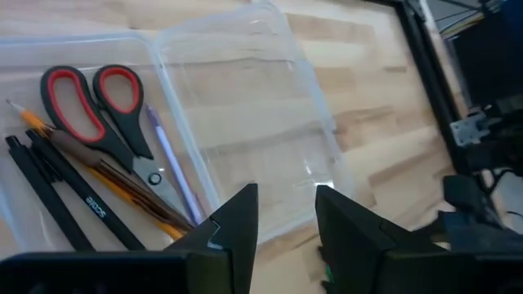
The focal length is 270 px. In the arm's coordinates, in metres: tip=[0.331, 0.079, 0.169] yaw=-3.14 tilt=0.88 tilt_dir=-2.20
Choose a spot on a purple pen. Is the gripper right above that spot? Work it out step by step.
Purple pen: at (191, 201)
Spot straight below the gripper: (171, 218)
Offset right in the image ≈ 0.017 m
Offset up in the image ≈ 0.017 m
Image right, in the arm's axes = (cos(yaw), sin(yaw)) = (cos(-3.14), sin(-3.14)) = (-1.000, -0.002)
Image up, in the arm's axes = (-sin(yaw), cos(yaw)) = (0.002, -1.000)
Move = offset right × image right + offset up × image up = 0.017 × (-1.000, -0.002) + 0.017 × (0.002, -1.000) = (-0.017, -0.017) m
Goal = tip + move = (0.331, 0.079) + (-0.017, -0.017) = (0.314, 0.062) m
Length of the move = √((-0.017)² + (-0.017)²) = 0.024 m
Lined up (within 0.02 m)? 0.024 ≥ 0.02, so no
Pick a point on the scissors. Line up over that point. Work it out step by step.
Scissors: at (135, 158)
Spot straight below the gripper: (171, 218)
Offset right in the image ≈ -0.037 m
Offset up in the image ≈ 0.048 m
Image right, in the arm's axes = (cos(yaw), sin(yaw)) = (cos(-3.14), sin(-3.14)) = (-1.000, -0.002)
Image up, in the arm's axes = (-sin(yaw), cos(yaw)) = (0.002, -1.000)
Move = offset right × image right + offset up × image up = -0.037 × (-1.000, -0.002) + 0.048 × (0.002, -1.000) = (0.037, -0.048) m
Goal = tip + move = (0.331, 0.079) + (0.037, -0.048) = (0.368, 0.031) m
Length of the move = √(0.037² + (-0.048)²) = 0.061 m
Lined up already (within 0.02 m)? 0.061 ≥ 0.02, so no
